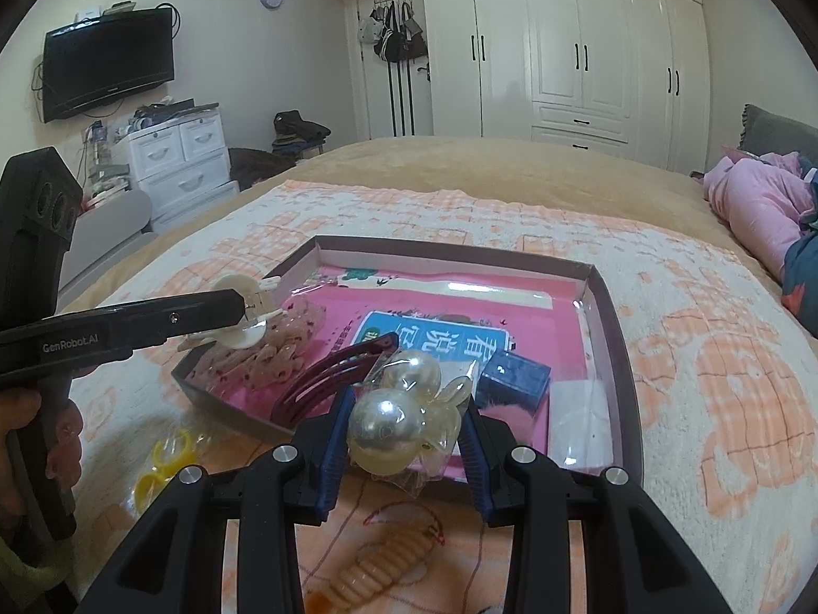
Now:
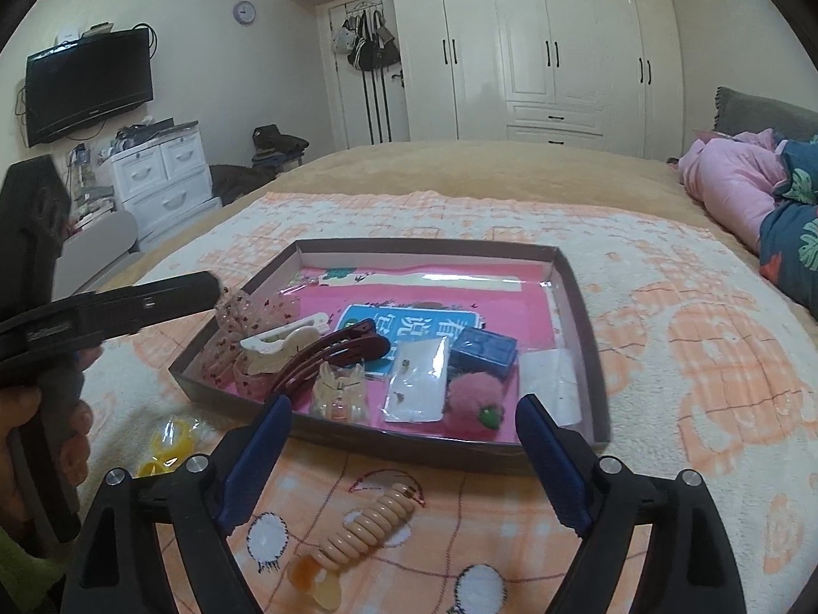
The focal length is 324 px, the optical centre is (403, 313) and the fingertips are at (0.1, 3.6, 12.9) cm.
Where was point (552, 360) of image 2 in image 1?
[585, 391]
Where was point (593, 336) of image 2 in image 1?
[629, 368]
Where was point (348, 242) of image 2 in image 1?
[370, 241]
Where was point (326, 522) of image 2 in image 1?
[338, 555]
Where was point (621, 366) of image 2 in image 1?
[650, 399]
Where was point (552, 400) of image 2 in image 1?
[584, 437]
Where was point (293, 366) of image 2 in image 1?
[307, 377]
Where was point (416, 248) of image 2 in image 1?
[443, 254]
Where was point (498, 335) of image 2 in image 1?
[530, 361]
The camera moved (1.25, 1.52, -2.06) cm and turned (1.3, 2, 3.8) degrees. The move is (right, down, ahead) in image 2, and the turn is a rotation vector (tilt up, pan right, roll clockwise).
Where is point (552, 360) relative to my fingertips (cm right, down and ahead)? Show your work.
In image 1: (585, 391)
Lens distortion: too large to triangulate
Depth by eye ≈ 20.6 cm
Right of the camera ≈ 10.3 cm
Down from the camera ≈ 3.3 cm
From the fingertips = (right, down, depth) - fingertips = (10.3, 3.3, 20.6) - (0.1, 3.6, 12.9) = (10.2, -0.3, 7.7) cm
If I closed now, would that point be between the fingertips? no
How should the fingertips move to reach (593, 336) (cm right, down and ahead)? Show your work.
In image 1: (629, 368)
Lens distortion: too large to triangulate
Depth by eye ≈ 19.3 cm
Right of the camera ≈ 12.9 cm
Down from the camera ≈ 1.5 cm
From the fingertips = (right, down, depth) - fingertips = (12.9, 1.5, 19.3) - (0.1, 3.6, 12.9) = (12.8, -2.1, 6.4) cm
If I closed now, would that point be between the fingertips? no
